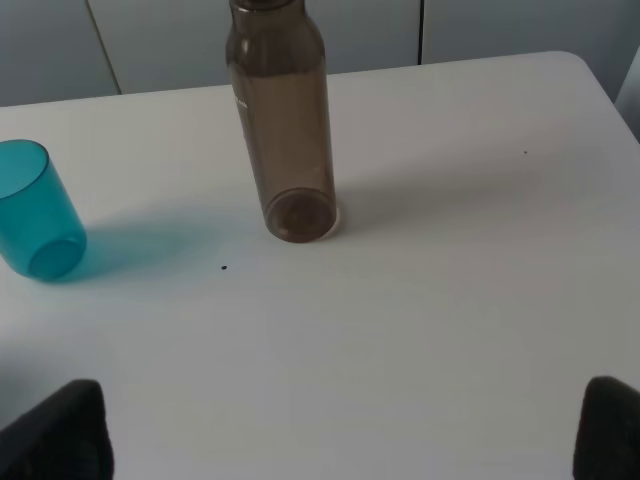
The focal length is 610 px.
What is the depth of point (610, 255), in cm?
47.8
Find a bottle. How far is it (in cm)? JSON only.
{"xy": [276, 64], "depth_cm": 39.0}
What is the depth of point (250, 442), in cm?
39.3
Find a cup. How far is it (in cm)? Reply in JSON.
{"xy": [43, 235], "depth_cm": 46.7}
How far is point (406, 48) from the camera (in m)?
0.794
